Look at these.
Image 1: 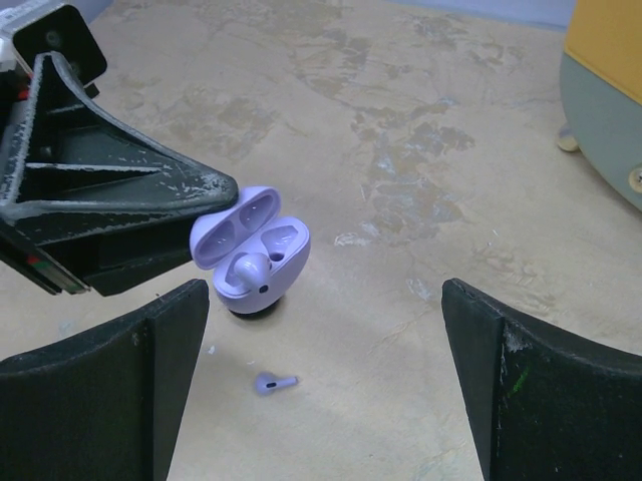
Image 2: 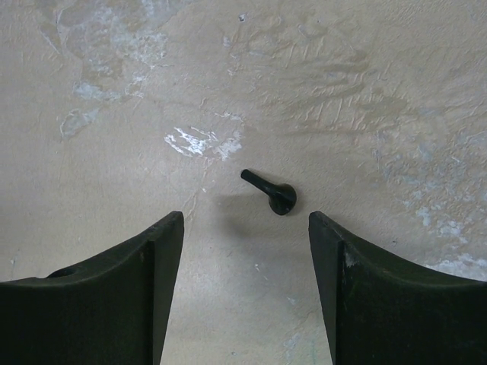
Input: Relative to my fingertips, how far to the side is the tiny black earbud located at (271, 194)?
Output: 0.5 inches to the right
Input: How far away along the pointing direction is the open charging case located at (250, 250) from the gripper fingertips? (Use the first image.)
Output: roughly 0.9 inches
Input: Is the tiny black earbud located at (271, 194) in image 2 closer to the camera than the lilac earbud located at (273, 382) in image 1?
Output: yes
